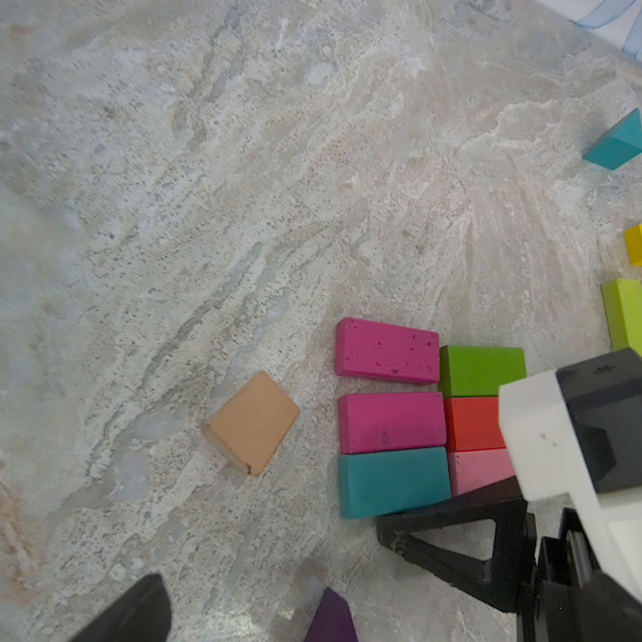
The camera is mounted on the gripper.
Okay, the tan wooden prism at (251, 423) versus the teal matte brick at (390, 483): which one's closer to the camera? The tan wooden prism
So how long's the magenta matte brick at (390, 423), in cm? 6.2 centimetres
Can you estimate how far the teal matte brick at (390, 483) is from the magenta matte brick at (390, 423), in cm? 2.9 centimetres
